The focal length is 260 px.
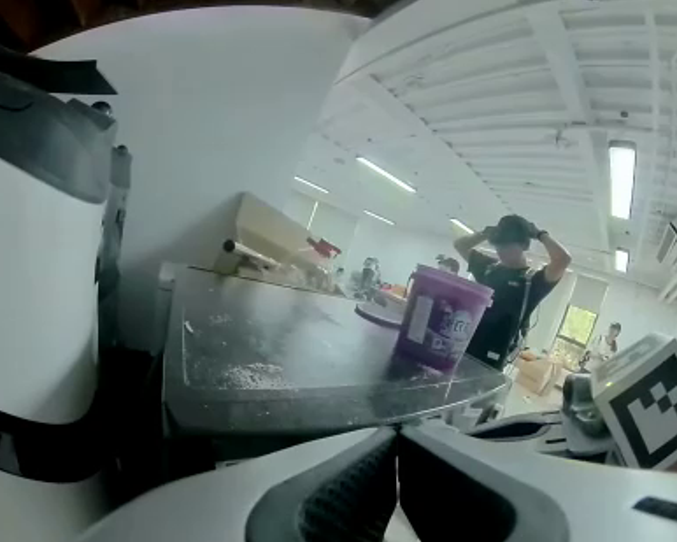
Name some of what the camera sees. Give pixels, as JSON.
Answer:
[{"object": "person", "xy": [511, 286]}]

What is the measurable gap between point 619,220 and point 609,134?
1778 millimetres

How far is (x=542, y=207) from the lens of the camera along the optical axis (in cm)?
311.8

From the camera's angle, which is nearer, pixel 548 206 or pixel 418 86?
pixel 418 86

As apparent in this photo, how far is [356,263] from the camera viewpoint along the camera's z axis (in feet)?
16.646

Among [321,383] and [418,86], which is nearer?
[321,383]

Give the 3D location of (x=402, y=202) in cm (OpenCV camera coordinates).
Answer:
(112.9, -126.5, 467.9)

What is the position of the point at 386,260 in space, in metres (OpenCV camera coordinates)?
(0.863, -0.200, 4.750)

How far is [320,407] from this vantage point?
22.7 centimetres

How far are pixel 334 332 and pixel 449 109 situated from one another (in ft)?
8.936

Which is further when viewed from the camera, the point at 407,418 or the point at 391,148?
the point at 391,148

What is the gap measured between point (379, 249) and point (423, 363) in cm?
452.6

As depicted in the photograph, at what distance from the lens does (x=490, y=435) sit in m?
0.168

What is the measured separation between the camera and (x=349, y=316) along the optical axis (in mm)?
620

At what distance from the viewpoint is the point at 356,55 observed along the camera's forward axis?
171.8 cm

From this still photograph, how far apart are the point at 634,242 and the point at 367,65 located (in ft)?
13.078

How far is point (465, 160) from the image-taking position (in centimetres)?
311.3

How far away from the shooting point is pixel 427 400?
11.33 inches
